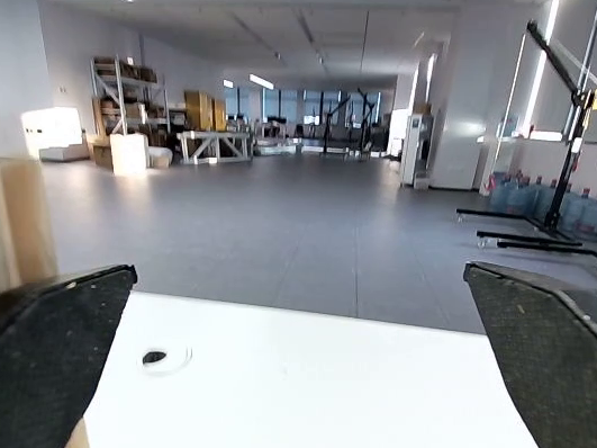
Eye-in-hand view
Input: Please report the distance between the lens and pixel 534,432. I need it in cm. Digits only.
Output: 6.9
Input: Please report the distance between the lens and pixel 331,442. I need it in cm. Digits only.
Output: 29.1
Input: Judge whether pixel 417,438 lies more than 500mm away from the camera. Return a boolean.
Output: False
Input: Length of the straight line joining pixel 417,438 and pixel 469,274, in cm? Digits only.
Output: 27.9
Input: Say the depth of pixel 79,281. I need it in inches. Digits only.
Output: 2.8
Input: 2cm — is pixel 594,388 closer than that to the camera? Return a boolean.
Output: False
